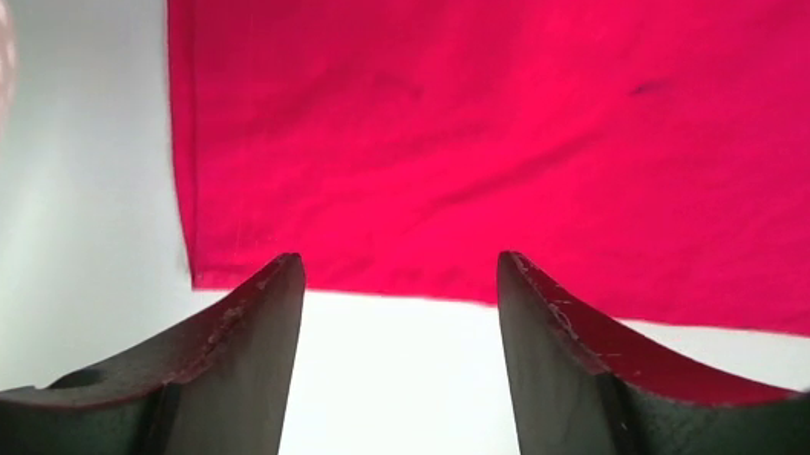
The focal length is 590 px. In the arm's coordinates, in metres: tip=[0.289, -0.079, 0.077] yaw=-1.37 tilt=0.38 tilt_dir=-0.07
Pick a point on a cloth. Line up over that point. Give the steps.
Cloth: at (591, 49)
Where the gripper would land: (376, 153)
Offset right in the image ≈ 0.071 m
Offset up in the image ≈ 0.034 m
Image right, in the arm's axes = (cos(yaw), sin(yaw)) = (cos(-1.37), sin(-1.37)) = (0.199, -0.980)
Image up, in the arm's axes = (-sin(yaw), cos(yaw)) = (0.980, 0.199)
Move = offset right × image right + offset up × image up = 0.071 × (0.199, -0.980) + 0.034 × (0.980, 0.199) = (0.047, -0.063) m
Target = tip + move = (0.289, -0.079) + (0.047, -0.063) = (0.336, -0.142) m
Distance to move = √(0.047² + (-0.063)²) = 0.079 m
Lined up to begin with (within 0.02 m)? 0.079 ≥ 0.02, so no
